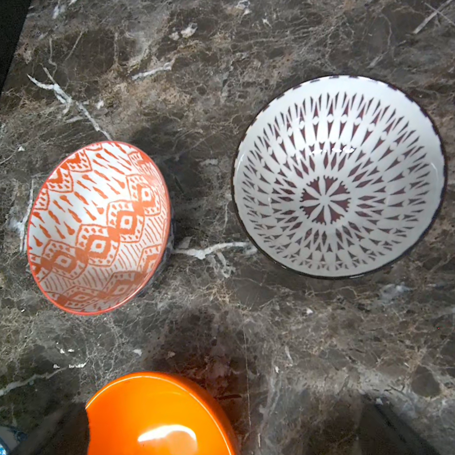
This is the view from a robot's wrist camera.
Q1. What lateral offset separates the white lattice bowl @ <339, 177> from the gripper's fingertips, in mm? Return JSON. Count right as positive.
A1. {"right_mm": 84}

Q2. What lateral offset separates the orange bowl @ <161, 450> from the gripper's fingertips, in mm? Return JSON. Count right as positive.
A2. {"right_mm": -42}

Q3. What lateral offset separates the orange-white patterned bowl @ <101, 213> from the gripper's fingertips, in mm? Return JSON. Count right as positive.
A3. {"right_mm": -103}

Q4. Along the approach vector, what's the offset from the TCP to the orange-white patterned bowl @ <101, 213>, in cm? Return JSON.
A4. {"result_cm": 18.1}

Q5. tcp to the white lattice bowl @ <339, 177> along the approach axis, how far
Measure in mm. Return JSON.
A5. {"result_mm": 151}

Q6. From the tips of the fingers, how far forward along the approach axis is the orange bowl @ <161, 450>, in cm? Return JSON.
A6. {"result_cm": 6.9}

